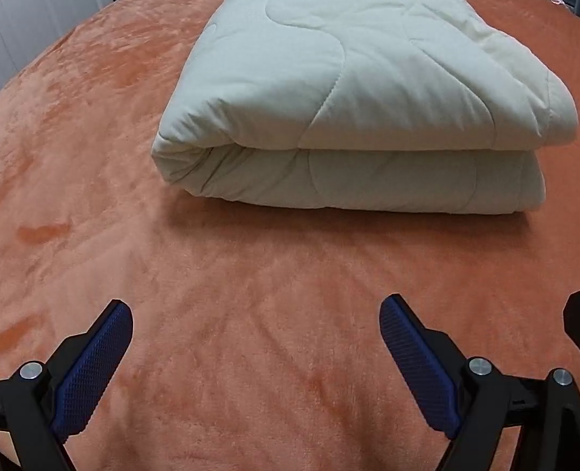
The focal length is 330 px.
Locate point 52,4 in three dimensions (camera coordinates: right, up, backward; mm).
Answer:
(-1005, 990, -890)

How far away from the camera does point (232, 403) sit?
13.9 centimetres

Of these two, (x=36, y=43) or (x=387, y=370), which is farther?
(x=36, y=43)

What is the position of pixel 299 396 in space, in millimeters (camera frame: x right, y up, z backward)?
(6, -75, -141)

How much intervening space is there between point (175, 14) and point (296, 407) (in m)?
0.621

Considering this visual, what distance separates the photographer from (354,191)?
17.4 centimetres

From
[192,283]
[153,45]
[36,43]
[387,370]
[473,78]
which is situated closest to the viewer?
[473,78]

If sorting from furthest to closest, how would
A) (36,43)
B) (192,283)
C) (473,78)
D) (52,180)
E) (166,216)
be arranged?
(36,43) > (52,180) > (166,216) > (192,283) > (473,78)

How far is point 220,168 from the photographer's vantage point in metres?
0.181

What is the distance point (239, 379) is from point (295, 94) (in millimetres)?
135

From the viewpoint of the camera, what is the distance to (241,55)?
15.6cm

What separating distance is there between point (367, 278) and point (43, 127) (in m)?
0.358

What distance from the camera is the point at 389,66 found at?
13.4 cm

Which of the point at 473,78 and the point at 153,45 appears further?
the point at 153,45

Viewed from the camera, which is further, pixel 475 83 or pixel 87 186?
pixel 87 186

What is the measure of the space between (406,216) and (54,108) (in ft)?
1.275

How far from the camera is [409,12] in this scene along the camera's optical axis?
0.152 meters

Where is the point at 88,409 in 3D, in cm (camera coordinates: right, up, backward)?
(-5.2, -4.9, -6.9)

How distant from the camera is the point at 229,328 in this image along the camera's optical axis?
0.161 metres

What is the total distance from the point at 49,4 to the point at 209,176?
1514 mm

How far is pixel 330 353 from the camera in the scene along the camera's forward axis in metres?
0.154

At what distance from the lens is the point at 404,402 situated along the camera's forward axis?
137 millimetres

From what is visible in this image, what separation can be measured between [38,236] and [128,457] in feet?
0.554
